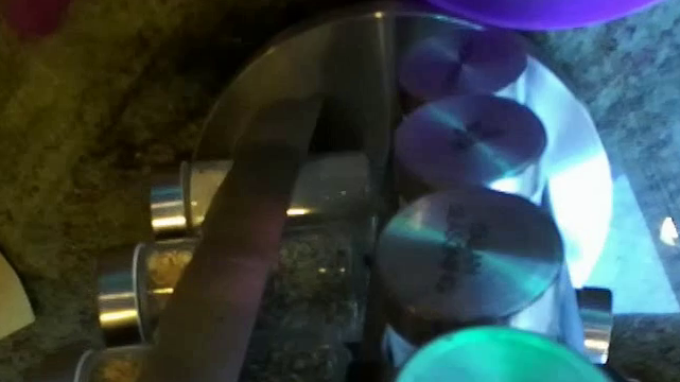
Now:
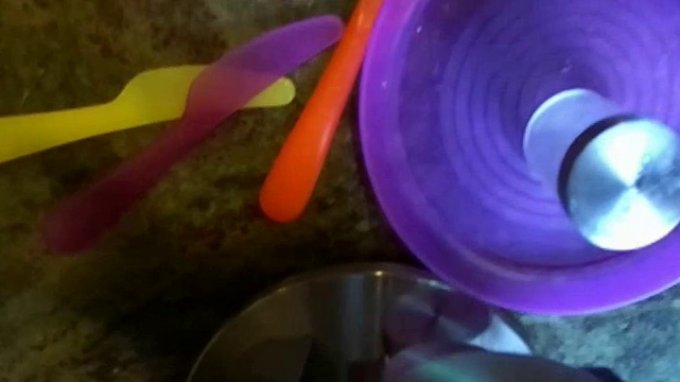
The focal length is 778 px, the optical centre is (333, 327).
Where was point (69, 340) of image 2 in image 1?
[80, 132]
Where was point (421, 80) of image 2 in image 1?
out of view
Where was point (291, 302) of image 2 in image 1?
[291, 35]
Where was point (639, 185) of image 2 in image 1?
out of view
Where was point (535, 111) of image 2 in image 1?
out of view
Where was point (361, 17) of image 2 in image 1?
out of view
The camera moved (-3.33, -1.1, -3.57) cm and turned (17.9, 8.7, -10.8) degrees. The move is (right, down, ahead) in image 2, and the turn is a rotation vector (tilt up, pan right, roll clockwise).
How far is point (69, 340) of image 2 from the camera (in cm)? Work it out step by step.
Same point in image 1: (80, 132)
Lens distortion: small
Corrected for the turn = (80, 132) rotated by (-17.9, -8.7, 10.8) degrees = (-26, 318)
Shift in x = -26 − 69 = -95 px
Pixels from centre = -26 − 333 = -359 px
Depth = (focal length × move right − pixels from centre × move ahead) ÷ shift = (778 × (-3.33) − (-359) × (-3.57)) ÷ (-95) = (-2590.74 − 1281.63) ÷ (-95) = -3872.37 ÷ (-95) = 40.8 cm
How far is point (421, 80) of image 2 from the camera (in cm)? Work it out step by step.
Same point in image 1: out of view, so can't triangulate
Depth ≈ 34.3 cm
